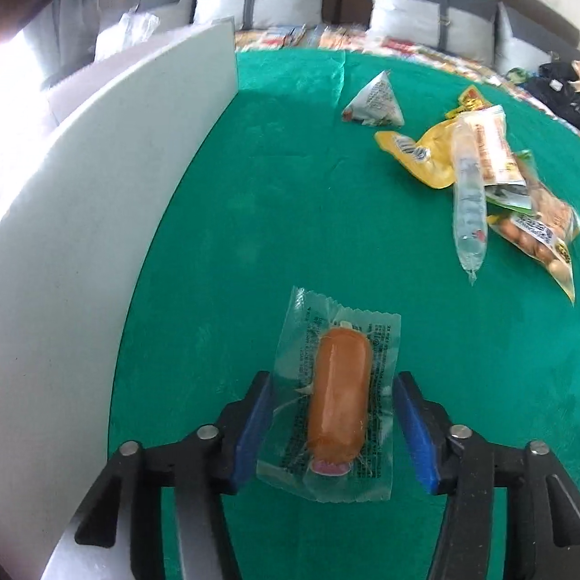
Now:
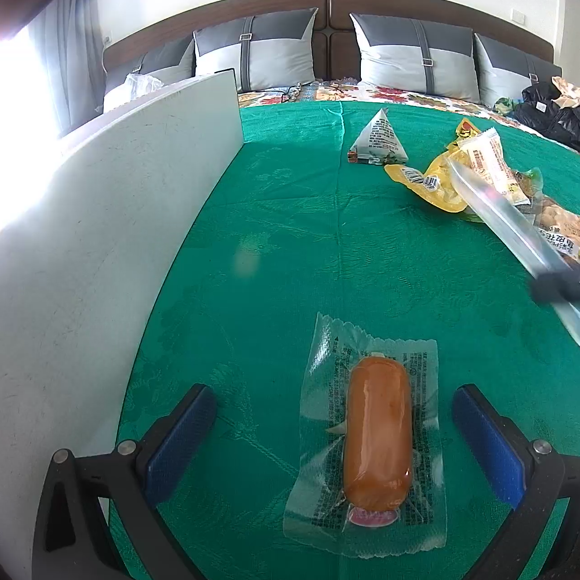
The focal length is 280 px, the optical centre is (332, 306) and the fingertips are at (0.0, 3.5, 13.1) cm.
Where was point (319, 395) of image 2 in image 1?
[292, 358]
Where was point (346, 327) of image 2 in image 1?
[318, 298]
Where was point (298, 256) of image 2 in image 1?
[281, 219]
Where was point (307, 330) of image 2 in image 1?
[283, 297]
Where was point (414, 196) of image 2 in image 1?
[401, 167]
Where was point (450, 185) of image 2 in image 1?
[440, 158]
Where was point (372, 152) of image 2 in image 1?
[368, 113]
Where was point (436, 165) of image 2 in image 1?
[429, 137]
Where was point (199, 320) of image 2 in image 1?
[186, 281]
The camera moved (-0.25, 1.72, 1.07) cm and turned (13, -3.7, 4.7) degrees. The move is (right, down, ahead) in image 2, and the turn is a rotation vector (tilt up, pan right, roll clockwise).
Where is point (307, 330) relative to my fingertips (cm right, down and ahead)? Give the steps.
Match in image 1: (283, 297)
Lens distortion: small
Corrected for the turn = (283, 297) rotated by (-13, 3.7, -4.7) degrees = (303, 364)
Disparity in y = 364 - 330 = 34 px
Pixels from centre = 364 - 306 = 58 px
Depth = (focal length × move down - pixels from centre × move ahead) / disparity = (280 × 1.72 - 58 × 1.07) / 34 = (481.6 - 62.06) / 34 = 419.54 / 34 = 12.3 cm
Right of the camera = (x - centre x) × depth / focal length = (307 - 332) × 12.3 / 280 = -1.1 cm
Down from the camera = (y - centre y) × depth / focal length = (330 - 306) × 12.3 / 280 = 1.1 cm
Offset = (right, down, depth) - fingertips = (-1.1, 1.1, 12.3) - (0.0, 3.5, 13.1) = (-1.1, -2.4, -0.8) cm
Between the fingers? no
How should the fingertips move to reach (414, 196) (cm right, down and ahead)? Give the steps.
Match in image 1: (401, 167)
Lens distortion: too large to triangulate
Depth by eye ≈ 20.7 cm
Right of the camera ≈ 6.6 cm
Down from the camera ≈ -9.0 cm
Offset = (right, down, depth) - fingertips = (6.6, -9.0, 20.7) - (0.0, 3.5, 13.1) = (6.6, -12.5, 7.6) cm
Between the fingers? no
